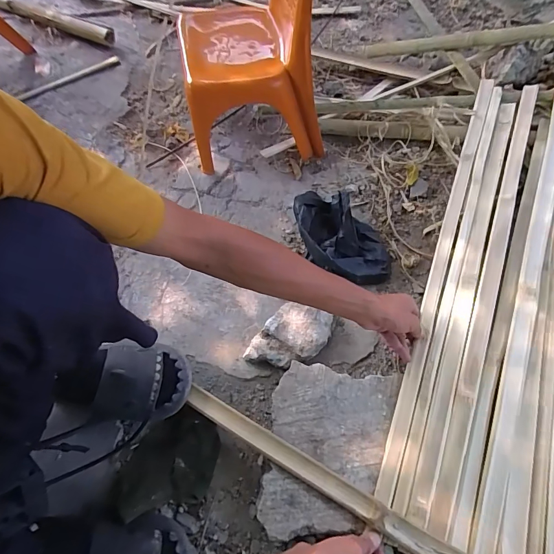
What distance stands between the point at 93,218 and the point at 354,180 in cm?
66.6

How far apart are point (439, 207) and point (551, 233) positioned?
20.9 cm

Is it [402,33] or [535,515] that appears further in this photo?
[402,33]

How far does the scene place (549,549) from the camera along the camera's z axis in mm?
497

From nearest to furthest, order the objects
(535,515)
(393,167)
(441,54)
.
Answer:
(535,515) → (393,167) → (441,54)

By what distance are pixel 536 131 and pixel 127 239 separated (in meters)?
0.887

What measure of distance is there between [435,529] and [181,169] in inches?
35.61

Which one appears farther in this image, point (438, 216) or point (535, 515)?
point (438, 216)

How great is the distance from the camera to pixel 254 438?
60.5cm

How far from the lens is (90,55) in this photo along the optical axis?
123.1cm

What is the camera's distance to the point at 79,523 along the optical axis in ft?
1.832

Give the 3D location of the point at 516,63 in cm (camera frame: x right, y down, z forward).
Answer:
(55.7, -49.8, 86.3)

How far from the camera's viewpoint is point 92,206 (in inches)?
12.77

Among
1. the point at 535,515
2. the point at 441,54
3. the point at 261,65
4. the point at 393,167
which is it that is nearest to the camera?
the point at 535,515

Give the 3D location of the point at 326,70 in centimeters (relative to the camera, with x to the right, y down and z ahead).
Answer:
(14.1, -58.5, 105.2)

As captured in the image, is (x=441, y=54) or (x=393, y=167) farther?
(x=441, y=54)

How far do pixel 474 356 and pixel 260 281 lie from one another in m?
0.386

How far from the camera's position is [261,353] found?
26.74 inches

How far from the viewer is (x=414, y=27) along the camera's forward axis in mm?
1084

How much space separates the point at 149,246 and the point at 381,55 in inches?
36.82

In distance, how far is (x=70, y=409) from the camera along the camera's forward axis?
2.059 ft

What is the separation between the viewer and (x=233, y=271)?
1.490ft

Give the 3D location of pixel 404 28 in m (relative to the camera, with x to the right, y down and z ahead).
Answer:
(0.379, -0.739, 1.103)
